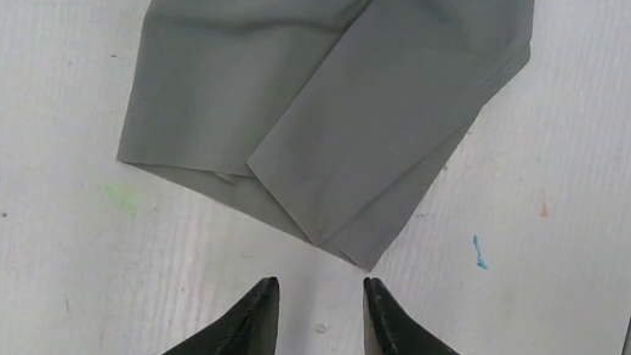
**Question:** How far would my fingertips travel in a straight line to get to the grey cloth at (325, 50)? Use cm. No need to be exact. Digits only.
**Answer:** 11

